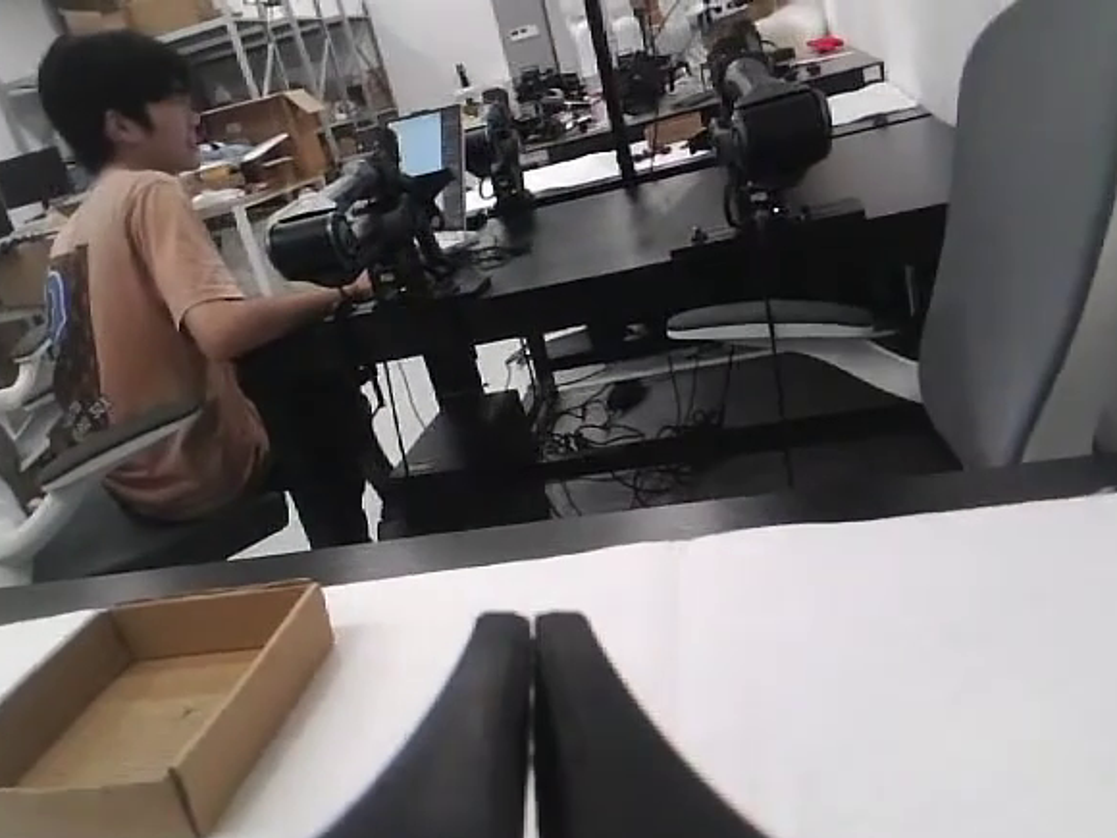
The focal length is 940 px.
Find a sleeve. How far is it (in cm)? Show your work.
Location: (180, 259)
Edges: (146, 267), (208, 233)
Apparent span = sqrt((208 - 146)^2 + (267 - 233)^2) = 71 px
Real span ≈ 11.4 cm
Distance = focal length * real span / apparent span = 940 * 11.4 / 71 = 150.9 cm
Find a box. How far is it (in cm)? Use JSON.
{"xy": [126, 742], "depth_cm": 51.0}
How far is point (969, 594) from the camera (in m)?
0.466
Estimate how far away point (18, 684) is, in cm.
52.7
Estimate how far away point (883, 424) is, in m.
2.180
